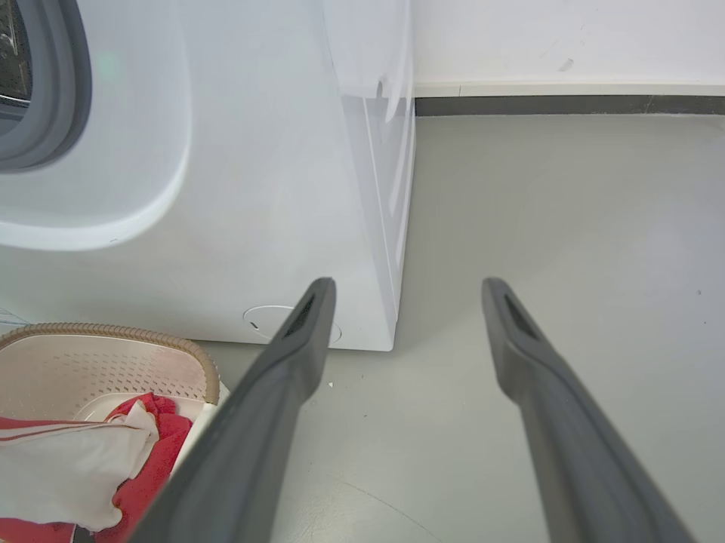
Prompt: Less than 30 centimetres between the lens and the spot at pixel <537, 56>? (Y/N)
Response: N

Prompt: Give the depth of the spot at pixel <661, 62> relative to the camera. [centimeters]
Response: 63.1 centimetres

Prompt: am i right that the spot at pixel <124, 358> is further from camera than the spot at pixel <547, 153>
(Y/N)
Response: N

